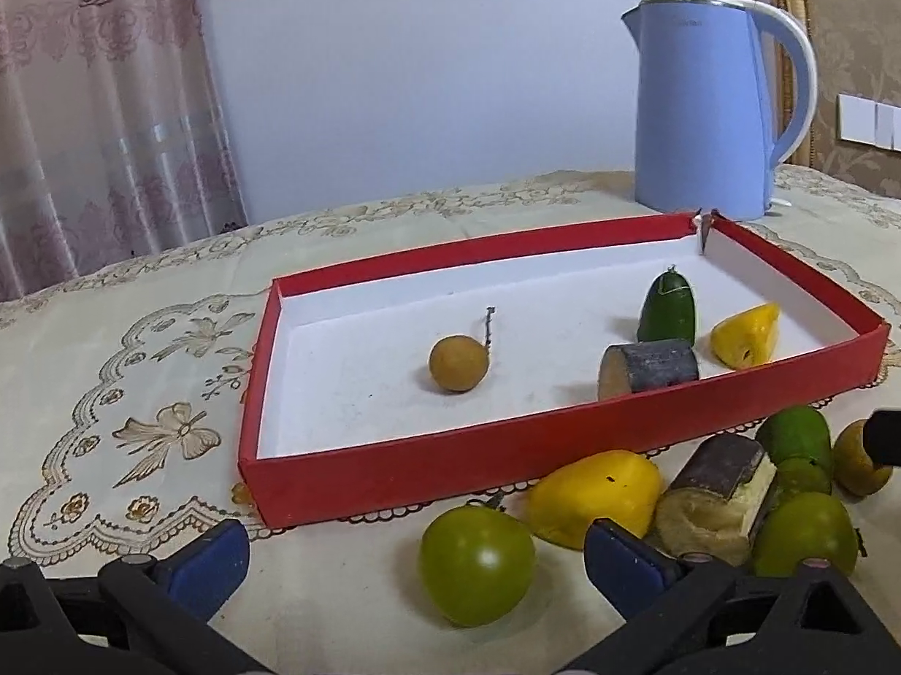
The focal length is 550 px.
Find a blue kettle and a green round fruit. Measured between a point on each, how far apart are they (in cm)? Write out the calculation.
Blue kettle: pixel (707, 147), depth: about 43.7 cm
Green round fruit: pixel (477, 555), depth: about 14.7 cm
Offset in the image plane: about 38.7 cm
Depth offset = 43.7 - 14.7 = 29.0 cm
Straight-line distance = sqrt(offset in the image plane^2 + depth offset^2) = sqrt(38.7^2 + 29.0^2) = 48.4 cm
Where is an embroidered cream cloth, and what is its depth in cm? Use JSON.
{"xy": [66, 430], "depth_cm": 28.3}
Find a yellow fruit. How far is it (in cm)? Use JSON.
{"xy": [744, 341], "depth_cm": 23.6}
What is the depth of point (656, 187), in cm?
49.3
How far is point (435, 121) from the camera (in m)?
1.140
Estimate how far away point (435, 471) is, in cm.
19.1
